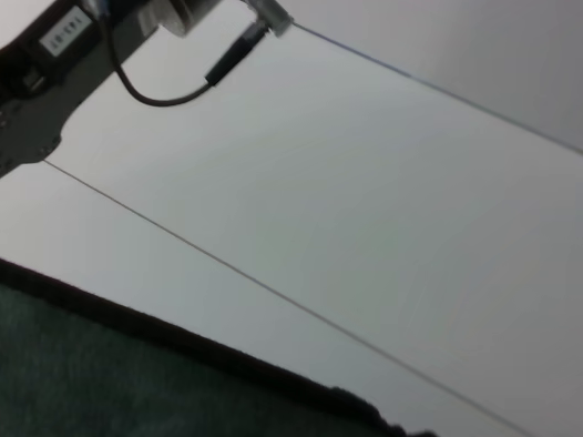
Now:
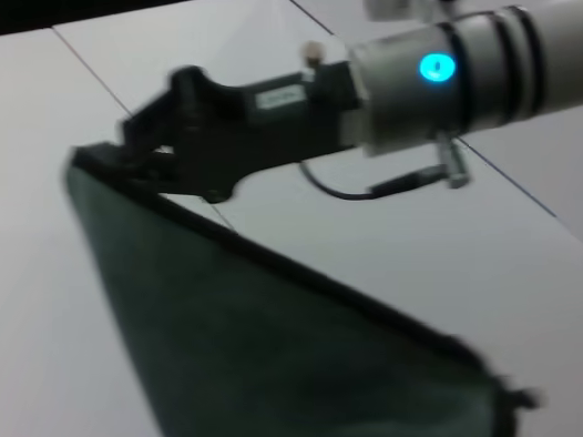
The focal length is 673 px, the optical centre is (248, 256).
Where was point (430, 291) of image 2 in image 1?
[283, 169]
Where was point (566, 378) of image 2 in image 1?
[427, 205]
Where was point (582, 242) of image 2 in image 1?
[409, 72]
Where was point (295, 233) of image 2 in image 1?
[136, 158]
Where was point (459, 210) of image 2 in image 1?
[288, 80]
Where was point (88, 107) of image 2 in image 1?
out of view
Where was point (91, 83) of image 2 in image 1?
out of view
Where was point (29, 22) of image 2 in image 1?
out of view
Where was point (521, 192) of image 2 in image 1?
[341, 43]
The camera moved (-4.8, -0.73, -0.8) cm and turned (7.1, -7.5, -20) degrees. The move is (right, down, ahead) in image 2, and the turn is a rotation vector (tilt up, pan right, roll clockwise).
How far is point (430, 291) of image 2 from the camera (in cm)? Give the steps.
In image 1: (283, 169)
Lens distortion: small
With the camera's turn undone = (283, 169) rotated by (-7.1, 7.5, 20) degrees = (384, 283)
Disparity in x = 384 - 430 = -46 px
Pixels from centre = 384 - 248 = 136 px
Depth = (focal length * move right - pixels from centre * move ahead) / disparity = (673 * (-4.8) - 136 * (-0.8)) / (-46) = (-3230.4 - (-108.8)) / (-46) = -3121.6 / (-46) = 67.9 cm
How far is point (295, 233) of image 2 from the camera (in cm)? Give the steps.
In image 1: (136, 158)
Lens distortion: small
With the camera's turn undone = (136, 158) rotated by (-7.1, 7.5, 20) degrees = (249, 225)
Disparity in x = 249 - 295 = -46 px
Pixels from centre = 249 - 248 = 1 px
Depth = (focal length * move right - pixels from centre * move ahead) / disparity = (673 * (-4.8) - 1 * (-0.8)) / (-46) = (-3230.4 - (-0.8)) / (-46) = -3229.6 / (-46) = 70.2 cm
